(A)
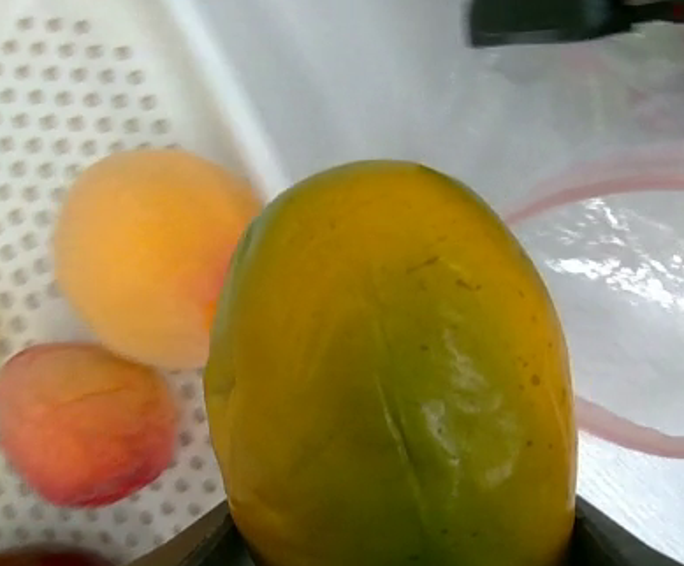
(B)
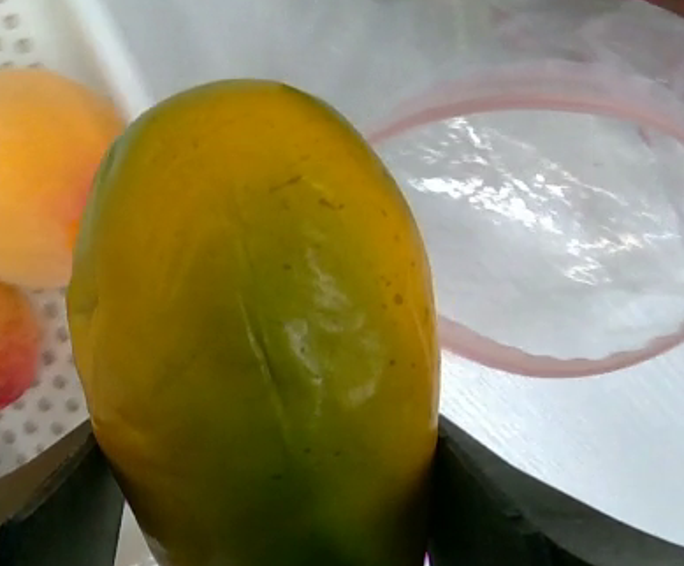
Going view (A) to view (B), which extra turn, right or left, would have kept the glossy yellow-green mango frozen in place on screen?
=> Left
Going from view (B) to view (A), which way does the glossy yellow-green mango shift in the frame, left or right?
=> Right
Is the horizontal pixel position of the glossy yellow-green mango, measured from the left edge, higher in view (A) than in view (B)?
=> Yes
